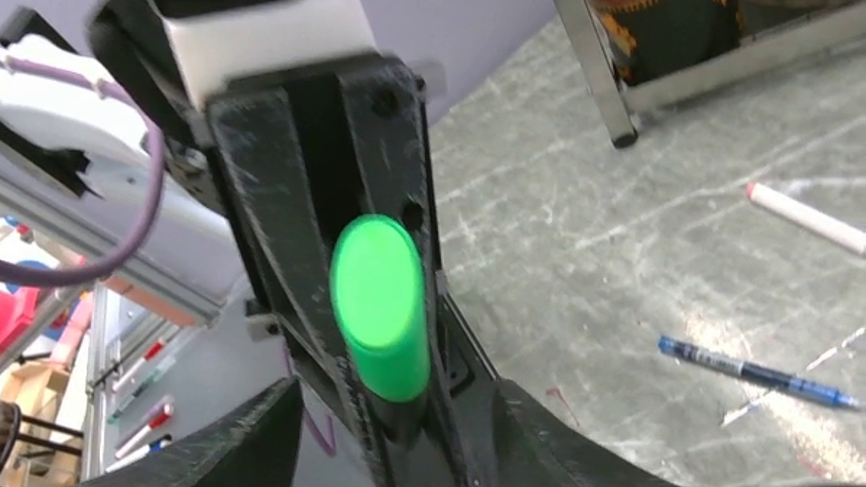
A gripper sweeps horizontally across the image from the right edge to the left edge. Which does it pass first, the blue ballpoint at (784, 382) or the green cap at (376, 279)? Answer: the blue ballpoint
Would you disagree or agree with calling it a mistake to say the blue ballpoint at (784, 382) is right of the gripper from the camera's view? Answer: disagree
Lowering the maximum range of a depth filter until one of the blue ballpoint at (784, 382) or the green cap at (376, 279) is dropped, which goes first? Answer: the blue ballpoint
